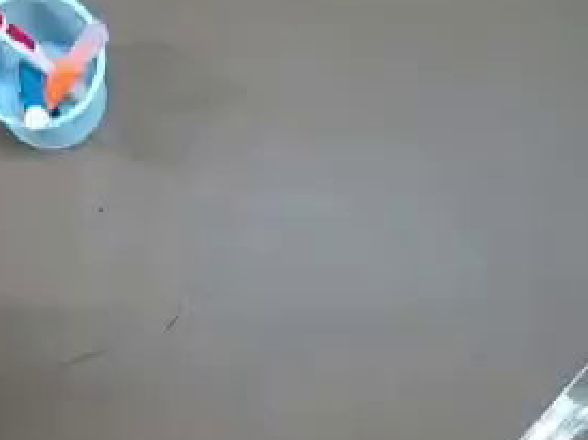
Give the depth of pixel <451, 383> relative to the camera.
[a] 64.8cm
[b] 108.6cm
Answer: [a]
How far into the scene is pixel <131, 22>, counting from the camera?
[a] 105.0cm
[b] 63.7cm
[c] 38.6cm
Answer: [b]
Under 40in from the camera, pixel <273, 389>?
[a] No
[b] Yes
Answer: [b]
